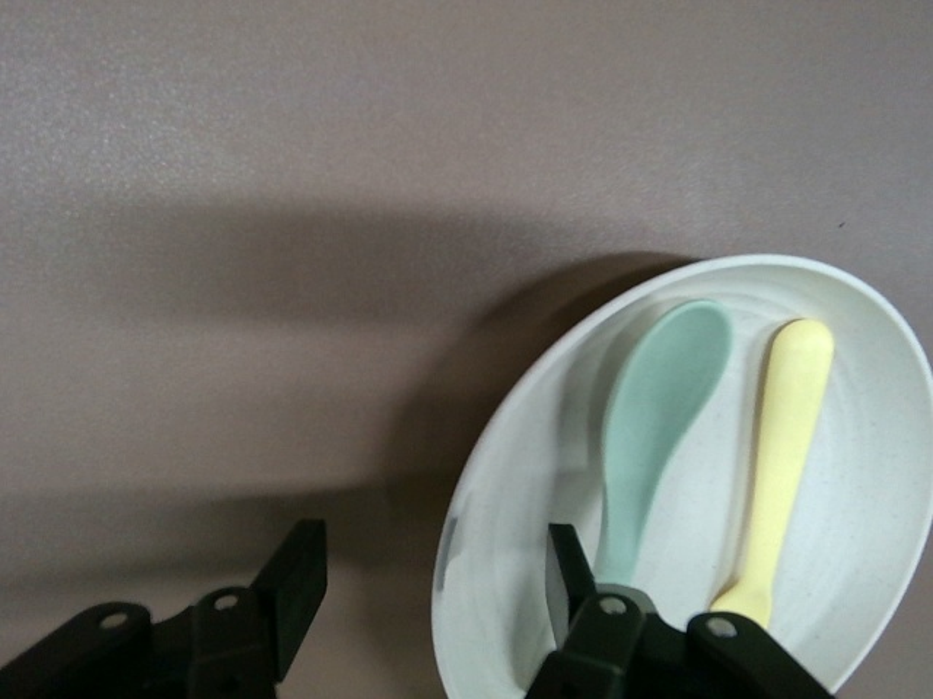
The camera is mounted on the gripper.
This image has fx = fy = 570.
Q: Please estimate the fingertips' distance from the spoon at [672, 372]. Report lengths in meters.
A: 0.092
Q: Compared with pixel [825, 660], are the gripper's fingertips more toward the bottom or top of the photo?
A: top
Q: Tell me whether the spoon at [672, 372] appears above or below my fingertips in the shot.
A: above
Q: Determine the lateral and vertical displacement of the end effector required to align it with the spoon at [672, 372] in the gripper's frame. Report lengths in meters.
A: right 0.071; up 0.057
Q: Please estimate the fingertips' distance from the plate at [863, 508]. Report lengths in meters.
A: 0.171
